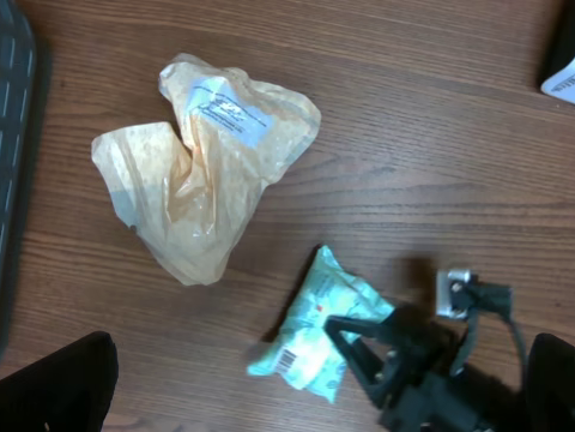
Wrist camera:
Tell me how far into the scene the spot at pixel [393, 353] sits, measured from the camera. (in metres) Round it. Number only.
0.29
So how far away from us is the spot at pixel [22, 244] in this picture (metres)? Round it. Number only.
0.38
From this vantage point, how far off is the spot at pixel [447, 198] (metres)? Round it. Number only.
0.37
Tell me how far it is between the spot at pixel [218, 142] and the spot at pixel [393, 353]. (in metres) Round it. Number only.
0.22
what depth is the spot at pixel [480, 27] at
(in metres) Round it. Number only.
0.36
